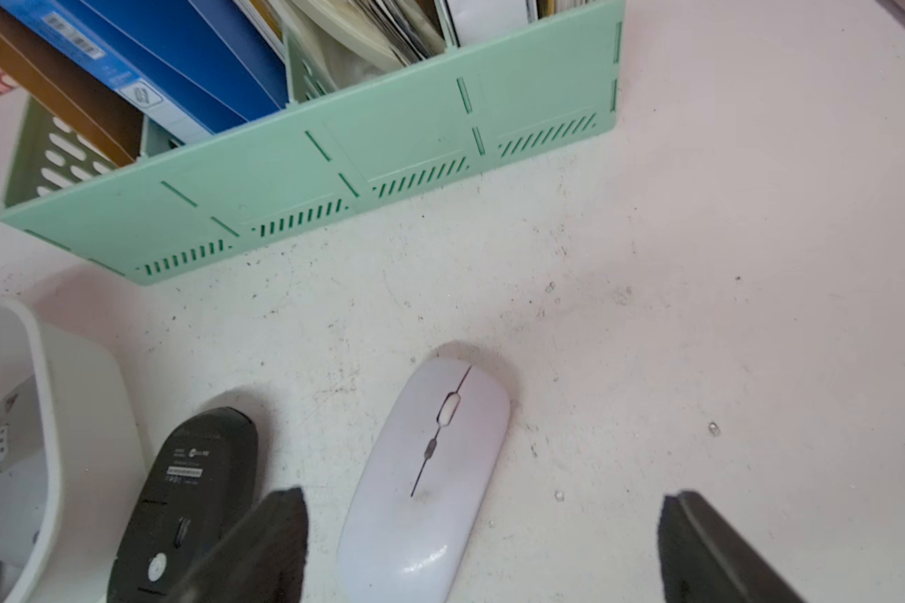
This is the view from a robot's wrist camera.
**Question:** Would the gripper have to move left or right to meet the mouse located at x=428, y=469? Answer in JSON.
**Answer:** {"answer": "left"}

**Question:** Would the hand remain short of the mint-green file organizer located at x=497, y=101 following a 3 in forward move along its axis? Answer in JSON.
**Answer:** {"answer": true}

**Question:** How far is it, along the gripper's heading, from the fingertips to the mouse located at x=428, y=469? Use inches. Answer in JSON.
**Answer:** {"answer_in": 3.4}

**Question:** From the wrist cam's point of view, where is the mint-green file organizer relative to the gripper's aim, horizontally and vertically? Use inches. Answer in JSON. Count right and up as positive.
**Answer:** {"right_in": 0.0, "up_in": 1.7}

